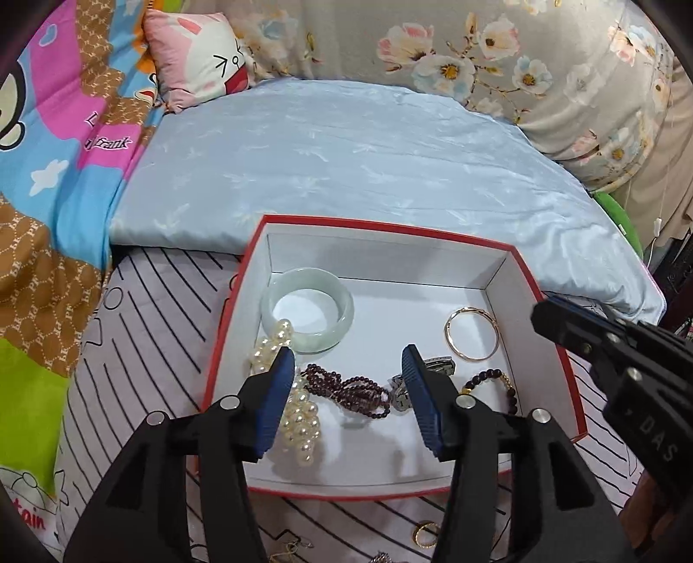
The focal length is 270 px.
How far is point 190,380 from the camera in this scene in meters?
0.16

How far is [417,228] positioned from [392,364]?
4.35 inches

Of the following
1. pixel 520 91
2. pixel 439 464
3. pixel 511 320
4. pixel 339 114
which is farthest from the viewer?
pixel 520 91

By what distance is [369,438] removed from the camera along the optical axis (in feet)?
0.52

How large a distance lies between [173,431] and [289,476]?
104 mm

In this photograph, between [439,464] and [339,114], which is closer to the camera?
[439,464]

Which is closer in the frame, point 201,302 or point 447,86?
point 201,302

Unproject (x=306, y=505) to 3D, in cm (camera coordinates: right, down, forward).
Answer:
(-2.5, 13.9, 12.0)

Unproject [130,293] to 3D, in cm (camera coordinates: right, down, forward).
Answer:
(-21.0, 1.2, 19.6)

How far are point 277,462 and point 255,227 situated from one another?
190 millimetres

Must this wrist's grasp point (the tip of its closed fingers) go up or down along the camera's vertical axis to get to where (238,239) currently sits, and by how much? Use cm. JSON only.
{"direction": "up", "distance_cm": 7.2}

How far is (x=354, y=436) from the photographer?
0.16 m

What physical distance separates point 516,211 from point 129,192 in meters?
0.54

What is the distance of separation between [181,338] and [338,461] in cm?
15.0

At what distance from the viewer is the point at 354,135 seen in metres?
0.41

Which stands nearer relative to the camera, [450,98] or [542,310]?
[542,310]

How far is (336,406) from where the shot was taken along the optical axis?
169mm

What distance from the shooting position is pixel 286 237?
21.2 centimetres

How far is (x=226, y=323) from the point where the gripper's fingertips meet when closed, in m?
0.07

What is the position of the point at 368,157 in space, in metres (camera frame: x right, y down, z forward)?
(0.032, -0.179, 0.356)

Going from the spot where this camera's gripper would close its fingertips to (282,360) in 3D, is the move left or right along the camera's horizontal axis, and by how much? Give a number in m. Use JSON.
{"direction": "left", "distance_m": 0.026}

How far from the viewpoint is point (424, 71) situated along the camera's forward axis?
2.223 feet

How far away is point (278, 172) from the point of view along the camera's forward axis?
29.2cm

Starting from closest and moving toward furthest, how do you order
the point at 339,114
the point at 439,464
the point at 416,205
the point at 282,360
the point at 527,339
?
the point at 282,360
the point at 439,464
the point at 527,339
the point at 416,205
the point at 339,114

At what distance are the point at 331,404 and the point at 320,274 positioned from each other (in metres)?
0.10

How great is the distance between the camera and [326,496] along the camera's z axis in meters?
0.08

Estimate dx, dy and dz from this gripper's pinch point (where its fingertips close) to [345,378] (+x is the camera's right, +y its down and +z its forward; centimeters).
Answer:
(-0.1, 3.6, 5.4)
